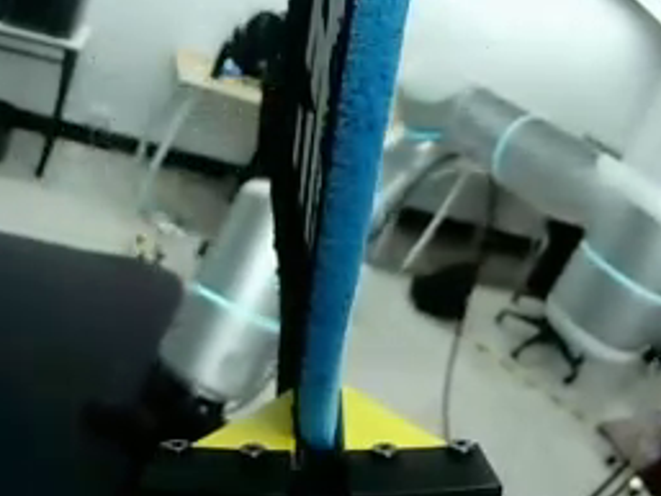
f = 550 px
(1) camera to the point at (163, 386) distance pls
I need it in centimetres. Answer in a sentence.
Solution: Relative to the camera, the point at (163, 386) sits at a depth of 46.0 cm.
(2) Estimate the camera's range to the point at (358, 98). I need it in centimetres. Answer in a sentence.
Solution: The range from the camera to the point at (358, 98) is 7.0 cm.
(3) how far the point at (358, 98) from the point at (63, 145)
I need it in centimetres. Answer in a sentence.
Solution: The 3D distance between the point at (358, 98) and the point at (63, 145) comes to 341.2 cm.
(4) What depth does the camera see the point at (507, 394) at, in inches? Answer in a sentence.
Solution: In camera coordinates, the point at (507, 394) has a depth of 101.9 in.
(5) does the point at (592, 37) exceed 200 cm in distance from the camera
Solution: Yes
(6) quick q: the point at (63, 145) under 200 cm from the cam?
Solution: No
